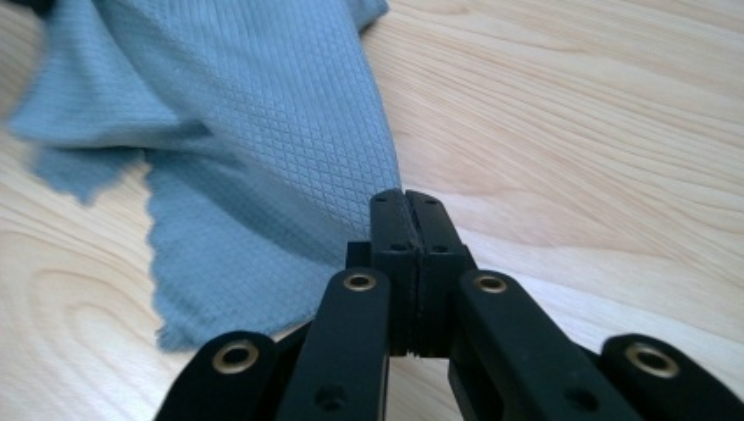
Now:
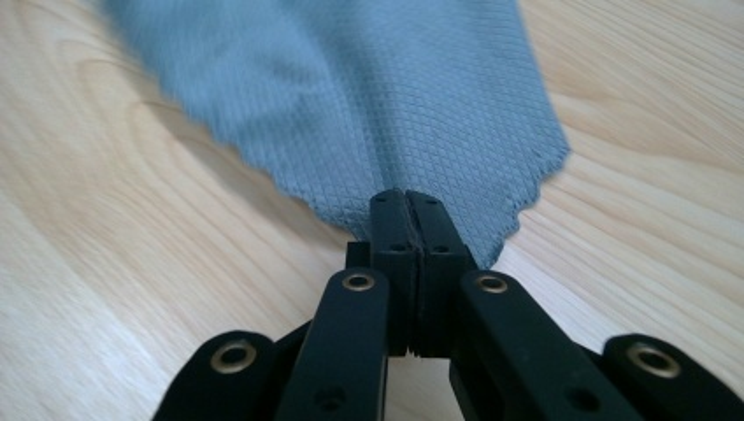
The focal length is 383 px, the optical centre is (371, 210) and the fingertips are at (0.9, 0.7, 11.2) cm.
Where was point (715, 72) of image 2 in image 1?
[613, 144]
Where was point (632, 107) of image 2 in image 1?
[532, 197]
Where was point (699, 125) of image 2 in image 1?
[601, 206]
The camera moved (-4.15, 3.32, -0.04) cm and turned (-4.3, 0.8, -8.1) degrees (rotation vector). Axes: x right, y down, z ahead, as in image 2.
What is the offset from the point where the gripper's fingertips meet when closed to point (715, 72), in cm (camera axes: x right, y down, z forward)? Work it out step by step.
Match in image 1: (613, 144)
Lens distortion: small
With the camera's turn undone = (613, 144) rotated by (4.3, -0.8, 8.1) degrees = (617, 150)
Disparity in x = 617 - 715 = -98 px
Pixels from centre = 617 - 371 = 246 px
Depth = (focal length * move right - pixels from centre * move ahead) / disparity = (383 * (-4.15) - 246 * (-0.04)) / (-98) = (-1589.45 - (-9.84)) / (-98) = -1579.61 / (-98) = 16.1 cm
Right of the camera = (x - centre x) * depth / focal length = (715 - 371) * 16.1 / 383 = 14.5 cm
Down from the camera = (y - centre y) * depth / focal length = (72 - 210) * 16.1 / 383 = -5.8 cm
Offset = (right, down, depth) - fingertips = (14.5, -5.8, 16.1) - (0.9, 0.7, 11.2) = (13.6, -6.5, 4.9) cm
Would closing now pinch that exact spot? no
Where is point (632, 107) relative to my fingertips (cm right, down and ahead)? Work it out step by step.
Match in image 1: (532, 197)
Lens distortion: small
With the camera's turn undone = (532, 197) rotated by (4.3, -0.8, 8.1) degrees = (528, 191)
Disparity in x = 528 - 632 = -104 px
Pixels from centre = 528 - 371 = 157 px
Depth = (focal length * move right - pixels from centre * move ahead) / disparity = (383 * (-4.15) - 157 * (-0.04)) / (-104) = (-1589.45 - (-6.28)) / (-104) = -1583.17 / (-104) = 15.2 cm
Right of the camera = (x - centre x) * depth / focal length = (632 - 371) * 15.2 / 383 = 10.4 cm
Down from the camera = (y - centre y) * depth / focal length = (107 - 210) * 15.2 / 383 = -4.1 cm
Offset = (right, down, depth) - fingertips = (10.4, -4.1, 15.2) - (0.9, 0.7, 11.2) = (9.5, -4.8, 4.0) cm
Would closing now pinch that exact spot? no
